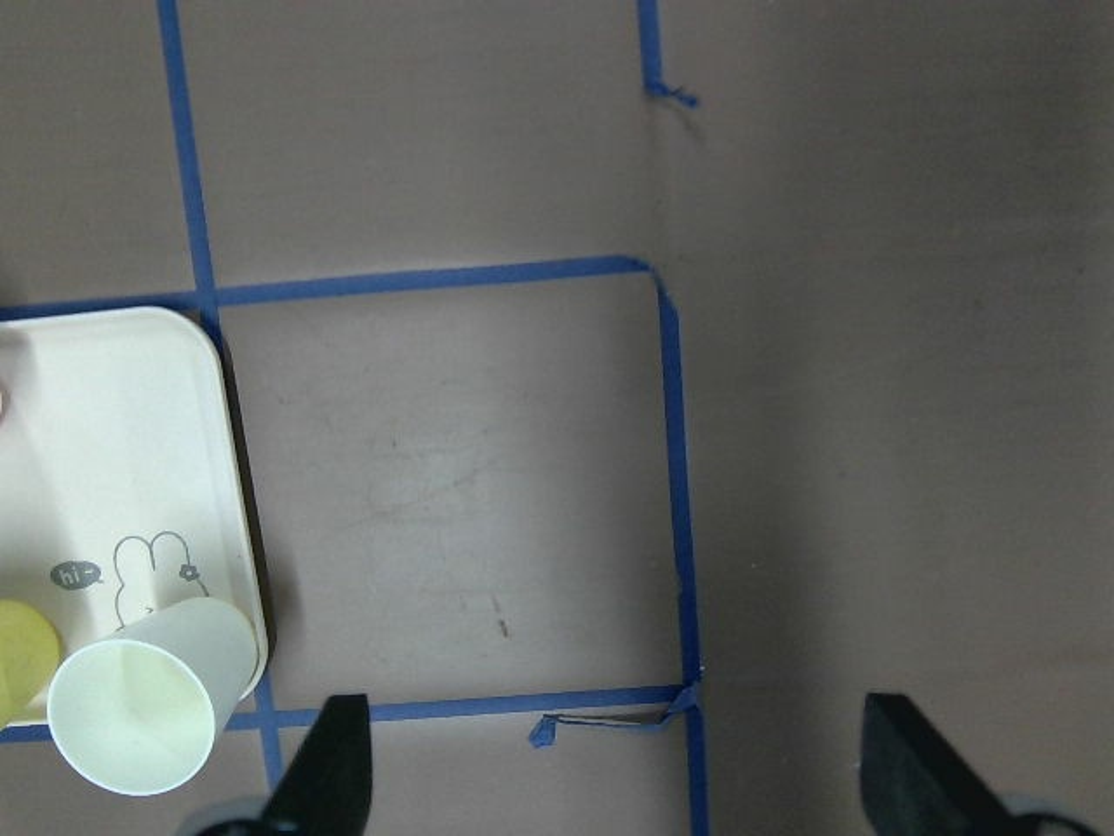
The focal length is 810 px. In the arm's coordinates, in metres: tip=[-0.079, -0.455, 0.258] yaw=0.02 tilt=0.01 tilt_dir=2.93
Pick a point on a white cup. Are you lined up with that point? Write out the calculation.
White cup: pixel (141, 704)
Going straight down, the gripper lands at: (592, 471)
Error right in the image ~ -0.239 m
Error up in the image ~ -0.115 m
Image right, in the arm's axes = (cos(yaw), sin(yaw)) = (cos(0.02), sin(0.02)) = (1.000, 0.020)
Image up, in the arm's axes = (-sin(yaw), cos(yaw)) = (-0.020, 1.000)
Move = error right * image right + error up * image up = -0.239 * (1.000, 0.020) + (-0.115) * (-0.020, 1.000) = (-0.237, -0.120) m
New position = tip + move = (-0.079, -0.455) + (-0.237, -0.120) = (-0.316, -0.575) m
Length of the move = sqrt((-0.237)**2 + (-0.120)**2) = 0.266 m
Lined up (within 0.02 m)? 0.266 >= 0.02, so no
